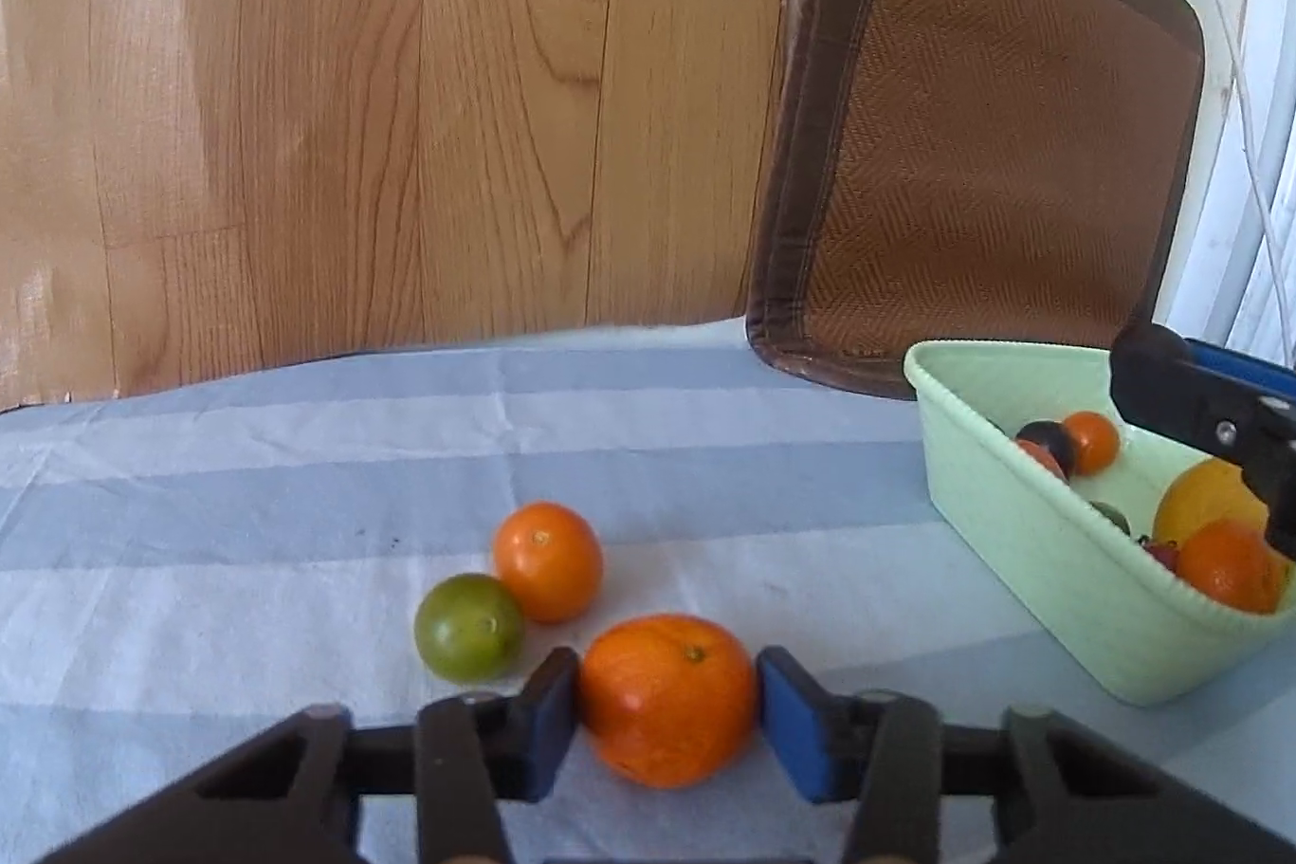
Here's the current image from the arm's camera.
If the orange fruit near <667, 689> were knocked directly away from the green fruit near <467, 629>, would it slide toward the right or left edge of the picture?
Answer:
Right.
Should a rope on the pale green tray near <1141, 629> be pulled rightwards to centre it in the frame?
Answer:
No.
